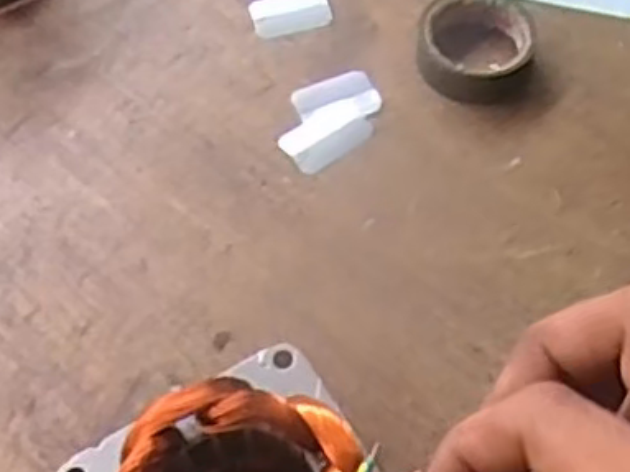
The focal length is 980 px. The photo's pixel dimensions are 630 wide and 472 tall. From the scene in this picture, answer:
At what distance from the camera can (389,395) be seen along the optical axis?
32.7cm

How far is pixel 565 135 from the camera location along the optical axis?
0.382 meters

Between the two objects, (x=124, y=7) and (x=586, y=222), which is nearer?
(x=586, y=222)

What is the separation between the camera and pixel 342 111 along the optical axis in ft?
1.282

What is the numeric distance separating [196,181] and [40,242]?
0.059 m

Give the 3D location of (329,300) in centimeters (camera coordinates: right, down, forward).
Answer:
(0.5, 2.2, 34.7)

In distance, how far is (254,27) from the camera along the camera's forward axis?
414 millimetres

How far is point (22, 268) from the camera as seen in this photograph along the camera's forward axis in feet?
1.176

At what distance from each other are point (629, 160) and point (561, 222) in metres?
0.042

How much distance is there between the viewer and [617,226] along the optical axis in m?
0.357

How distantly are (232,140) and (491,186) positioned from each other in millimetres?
101

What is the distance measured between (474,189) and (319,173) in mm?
59

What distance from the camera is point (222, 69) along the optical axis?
0.406 meters

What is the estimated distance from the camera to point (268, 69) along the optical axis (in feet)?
1.329

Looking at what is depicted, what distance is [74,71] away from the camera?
407 mm

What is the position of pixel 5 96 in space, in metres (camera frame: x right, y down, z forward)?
(-0.120, -0.055, 0.400)

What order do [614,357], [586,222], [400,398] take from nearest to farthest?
1. [614,357]
2. [400,398]
3. [586,222]

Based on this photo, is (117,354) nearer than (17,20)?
Yes

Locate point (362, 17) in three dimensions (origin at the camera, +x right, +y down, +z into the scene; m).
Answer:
(0.021, -0.094, 0.421)

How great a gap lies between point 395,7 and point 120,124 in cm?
12.6

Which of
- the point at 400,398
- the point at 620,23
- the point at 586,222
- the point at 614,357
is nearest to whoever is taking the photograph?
the point at 614,357

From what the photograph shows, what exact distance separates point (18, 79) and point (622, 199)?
241mm

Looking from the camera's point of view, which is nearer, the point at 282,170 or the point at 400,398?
the point at 400,398
